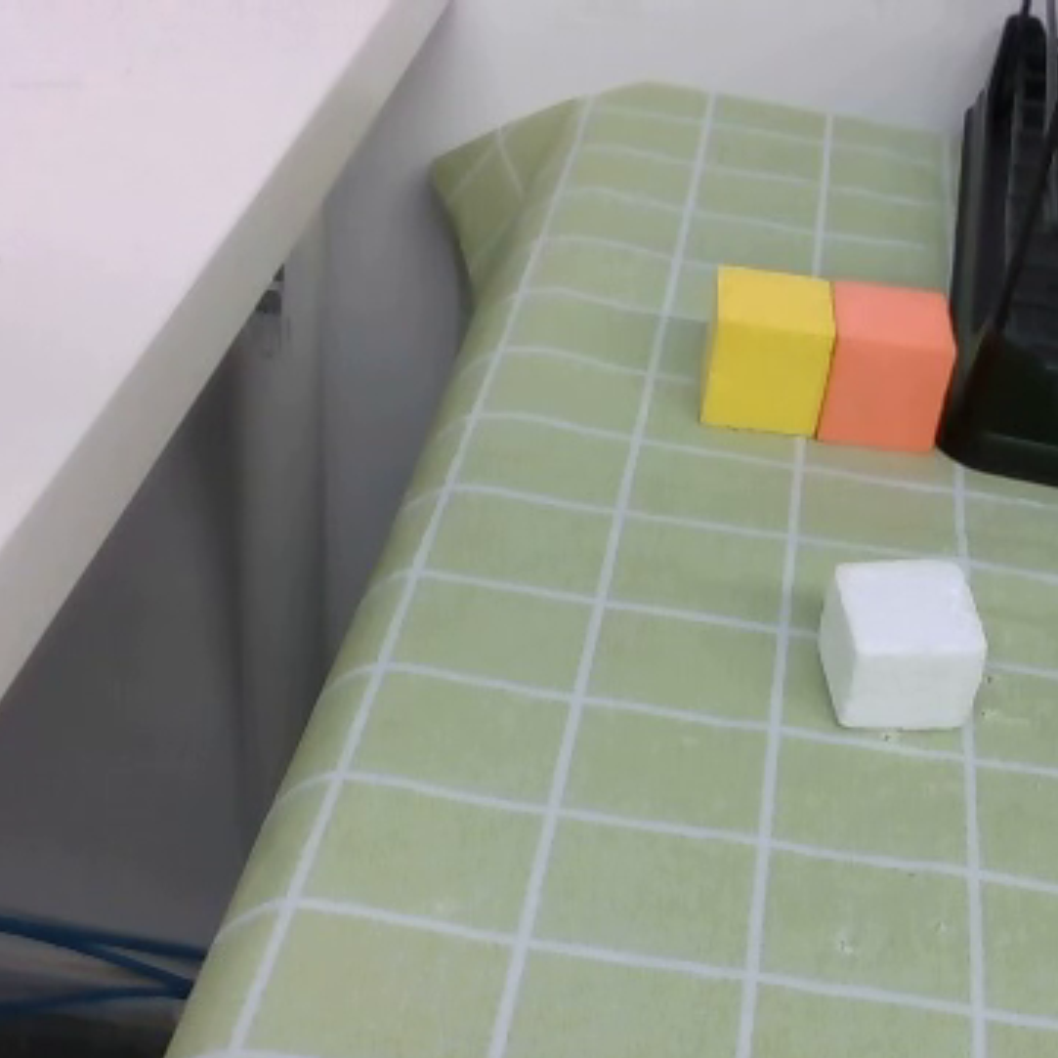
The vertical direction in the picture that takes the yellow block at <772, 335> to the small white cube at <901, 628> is down.
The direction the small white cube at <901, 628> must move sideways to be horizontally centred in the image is left.
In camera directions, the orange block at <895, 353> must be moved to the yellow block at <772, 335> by 3.7 cm left, 0.4 cm up and 0.4 cm back.
